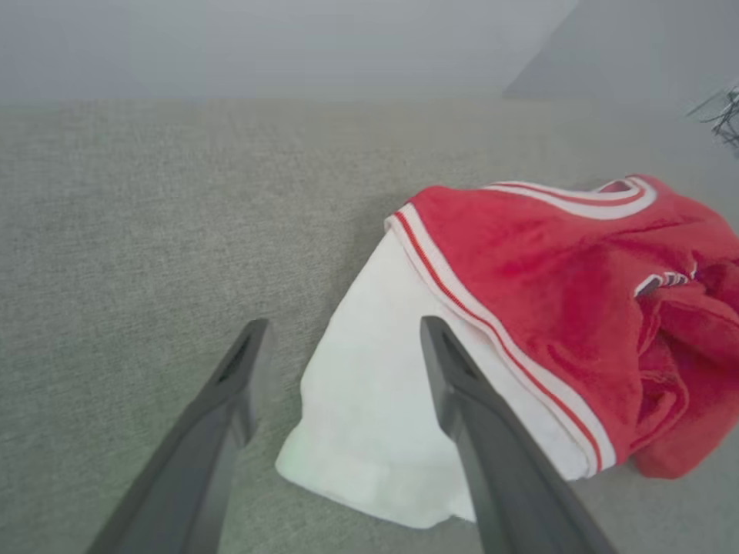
Seen from the camera, the surface at column 323, row 144 lies at a depth of 24.1 cm.
Seen from the camera, the surface at column 566, row 155 lies at a depth of 35.9 cm.
Seen from the camera, the surface at column 45, row 418 lies at a depth of 12.5 cm.
Seen from the camera, the surface at column 359, row 489 lies at a depth of 15.2 cm.
